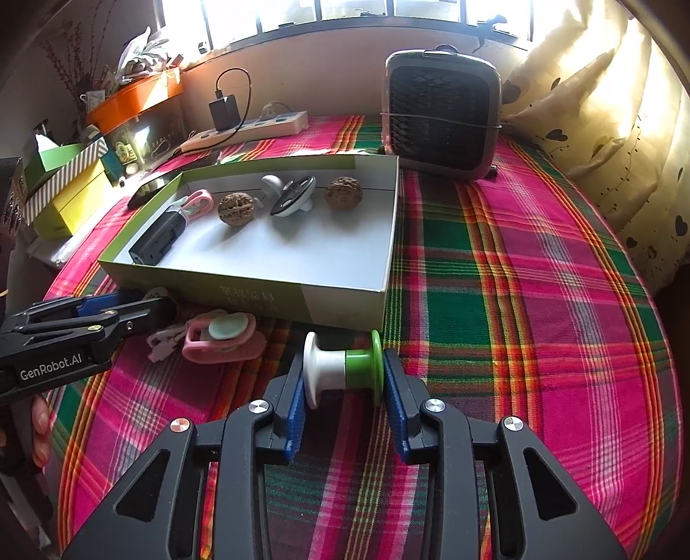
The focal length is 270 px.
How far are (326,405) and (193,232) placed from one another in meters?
0.198

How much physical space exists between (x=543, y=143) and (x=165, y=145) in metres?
0.838

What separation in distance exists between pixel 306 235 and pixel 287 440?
0.152 m

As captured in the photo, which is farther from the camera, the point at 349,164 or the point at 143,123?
the point at 143,123

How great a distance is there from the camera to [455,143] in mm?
204

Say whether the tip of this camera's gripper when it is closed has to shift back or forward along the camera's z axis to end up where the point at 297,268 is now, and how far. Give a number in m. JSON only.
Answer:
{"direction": "forward", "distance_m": 0.045}

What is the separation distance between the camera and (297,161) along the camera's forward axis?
0.218m

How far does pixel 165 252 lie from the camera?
0.652ft

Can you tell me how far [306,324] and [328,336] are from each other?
0.59 inches

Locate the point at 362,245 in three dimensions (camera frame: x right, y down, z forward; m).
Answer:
(0.013, -0.030, 0.182)

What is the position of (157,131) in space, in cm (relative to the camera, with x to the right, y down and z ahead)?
(-44.3, -37.7, 43.2)

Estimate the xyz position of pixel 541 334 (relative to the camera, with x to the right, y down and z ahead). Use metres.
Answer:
(0.120, 0.028, 0.126)

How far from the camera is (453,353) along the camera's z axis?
128mm

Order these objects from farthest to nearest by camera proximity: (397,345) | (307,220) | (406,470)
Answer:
(307,220), (397,345), (406,470)

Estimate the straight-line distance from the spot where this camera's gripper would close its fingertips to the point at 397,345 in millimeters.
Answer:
29

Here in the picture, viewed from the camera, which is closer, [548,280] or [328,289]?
[328,289]

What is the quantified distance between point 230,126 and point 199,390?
18.43 inches

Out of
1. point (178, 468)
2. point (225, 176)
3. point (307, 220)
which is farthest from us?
point (225, 176)

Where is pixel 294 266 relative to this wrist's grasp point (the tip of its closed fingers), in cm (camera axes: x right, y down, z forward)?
(-3.4, -5.2, 4.6)

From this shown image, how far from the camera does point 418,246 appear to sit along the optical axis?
181 millimetres

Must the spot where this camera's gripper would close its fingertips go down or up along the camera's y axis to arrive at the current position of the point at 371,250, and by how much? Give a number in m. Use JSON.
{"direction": "up", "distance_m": 0.062}

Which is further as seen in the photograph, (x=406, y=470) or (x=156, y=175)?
(x=156, y=175)

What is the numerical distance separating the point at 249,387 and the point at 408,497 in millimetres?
95

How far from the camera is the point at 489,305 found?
0.144 metres

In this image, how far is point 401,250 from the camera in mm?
179

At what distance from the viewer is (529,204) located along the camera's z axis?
21.3 cm

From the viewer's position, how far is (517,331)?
130 millimetres
